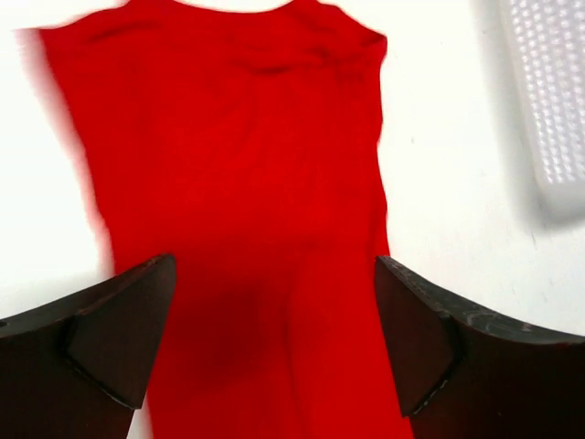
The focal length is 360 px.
which is deeper the spot at [257, 114] or the spot at [463, 240]
Reply in plain English.
=> I'd go with the spot at [463, 240].
What's the spatial distance between the spot at [90, 41] and the spot at [132, 78]? Reply in plain English.
=> Approximately 37 mm.
Work out which of the spot at [90, 41] and the spot at [426, 20] is closer to the camera. Reply in plain English.
=> The spot at [90, 41] is nearer.
